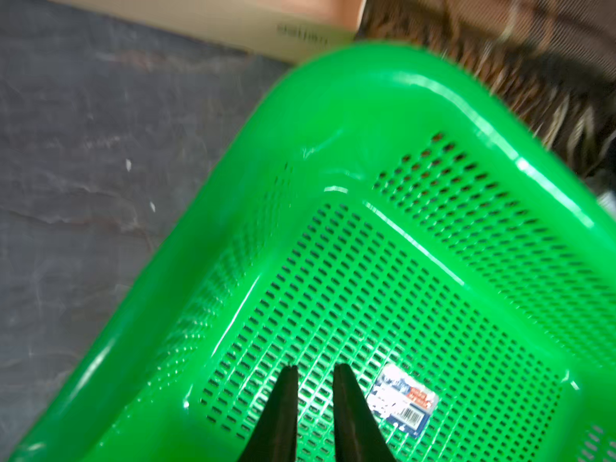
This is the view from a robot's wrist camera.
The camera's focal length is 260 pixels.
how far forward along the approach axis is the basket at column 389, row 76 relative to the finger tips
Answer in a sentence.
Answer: The basket at column 389, row 76 lies ahead of the gripper tips, along the gripper axis, by 4.8 cm.
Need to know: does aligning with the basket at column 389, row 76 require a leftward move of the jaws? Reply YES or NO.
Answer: NO
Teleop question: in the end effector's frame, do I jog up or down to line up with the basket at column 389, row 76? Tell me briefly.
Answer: It's up.
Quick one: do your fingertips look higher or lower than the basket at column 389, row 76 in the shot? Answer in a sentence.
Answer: The fingertips are lower in the shot.
